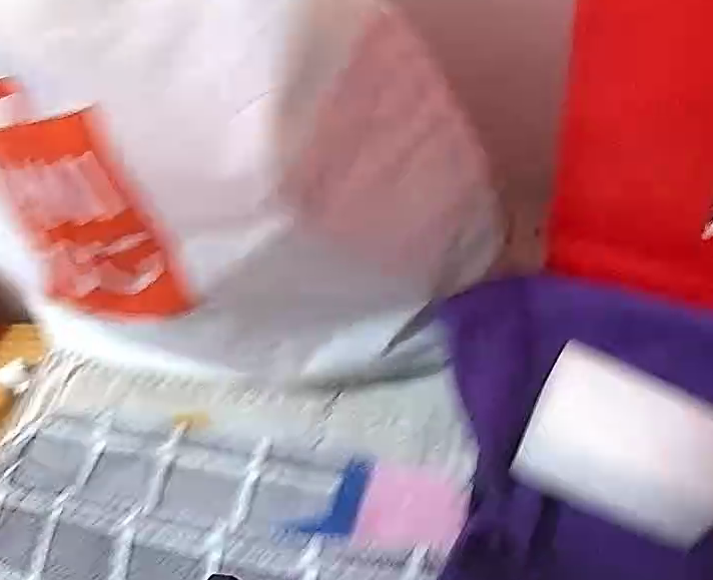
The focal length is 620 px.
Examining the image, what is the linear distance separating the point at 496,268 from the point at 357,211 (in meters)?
0.107

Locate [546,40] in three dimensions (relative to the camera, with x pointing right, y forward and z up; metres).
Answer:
(0.091, 0.294, 0.134)

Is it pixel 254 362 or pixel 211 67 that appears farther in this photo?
pixel 254 362

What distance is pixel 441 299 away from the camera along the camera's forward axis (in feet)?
0.845

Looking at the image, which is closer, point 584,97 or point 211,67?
point 211,67

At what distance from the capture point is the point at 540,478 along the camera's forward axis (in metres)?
0.216

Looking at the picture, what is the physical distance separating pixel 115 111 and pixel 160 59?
20mm

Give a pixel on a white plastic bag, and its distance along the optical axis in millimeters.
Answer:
(156,65), 147 millimeters

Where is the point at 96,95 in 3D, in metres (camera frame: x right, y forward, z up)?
(-0.072, 0.152, 0.055)

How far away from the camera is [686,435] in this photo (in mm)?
207

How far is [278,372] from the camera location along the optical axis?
0.261 meters

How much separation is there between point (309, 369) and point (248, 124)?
12.7 centimetres

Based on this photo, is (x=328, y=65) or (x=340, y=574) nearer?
(x=328, y=65)

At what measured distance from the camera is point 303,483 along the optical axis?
10.00 inches

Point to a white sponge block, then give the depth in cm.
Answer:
(624,440), 20.5 cm

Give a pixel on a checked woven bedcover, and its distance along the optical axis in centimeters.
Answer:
(128, 536), 24.5 centimeters

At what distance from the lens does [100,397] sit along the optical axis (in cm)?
29.5

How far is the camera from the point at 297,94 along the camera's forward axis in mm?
160

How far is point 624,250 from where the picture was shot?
0.259 metres

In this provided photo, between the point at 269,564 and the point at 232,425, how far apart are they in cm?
6.9
